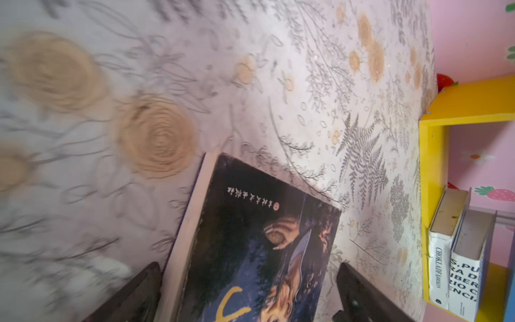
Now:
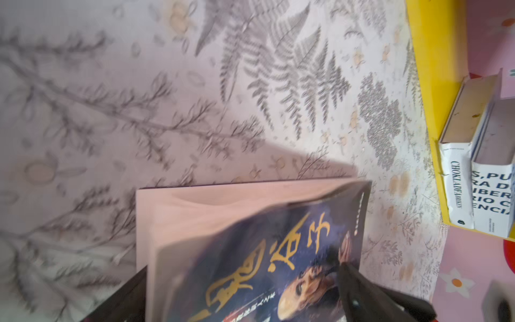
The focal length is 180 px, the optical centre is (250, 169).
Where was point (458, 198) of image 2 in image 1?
[438, 279]
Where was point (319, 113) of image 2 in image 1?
[372, 195]
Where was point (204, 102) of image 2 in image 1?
[333, 180]
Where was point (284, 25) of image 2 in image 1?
[368, 143]
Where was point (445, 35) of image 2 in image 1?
[437, 157]
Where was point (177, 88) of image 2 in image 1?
[326, 171]
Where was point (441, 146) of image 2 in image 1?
[430, 233]
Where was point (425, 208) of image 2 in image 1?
[414, 281]
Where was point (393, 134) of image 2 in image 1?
[403, 217]
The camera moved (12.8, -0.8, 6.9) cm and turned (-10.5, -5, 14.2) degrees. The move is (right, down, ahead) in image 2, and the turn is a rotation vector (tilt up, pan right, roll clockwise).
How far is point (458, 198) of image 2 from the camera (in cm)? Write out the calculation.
Match in image 1: (438, 279)
Lens distortion: small, but non-square pixels can throw off triangulation
Depth by eye ~ 36.9 cm
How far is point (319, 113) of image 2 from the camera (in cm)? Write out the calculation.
Match in image 1: (372, 195)
Lens distortion: small
Without the rotation = (372, 195) rotated by (10.5, 5, -14.2) degrees = (396, 128)
Disparity in x = 396 - 319 = 77 px
Pixels from centre = 396 - 250 = 146 px
Depth = (focal length * move right - pixels from centre * move ahead) / disparity = (180 * 12.8 - 146 * 6.9) / 77 = (2304 - 1007.4) / 77 = 1296.6 / 77 = 16.8 cm
